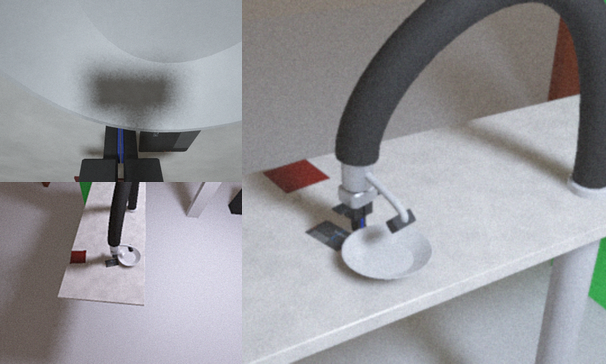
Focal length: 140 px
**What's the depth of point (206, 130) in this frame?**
It's roughly 4.9 inches from the lens.

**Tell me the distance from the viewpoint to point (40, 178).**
I'd estimate 10.2 inches.

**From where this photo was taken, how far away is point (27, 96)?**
The camera is 3.7 inches from point (27, 96).

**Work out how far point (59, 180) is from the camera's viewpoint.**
That's 10.4 inches.

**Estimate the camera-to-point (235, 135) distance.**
Around 5.1 inches.

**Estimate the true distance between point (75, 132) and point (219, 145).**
Just about 5.9 inches.

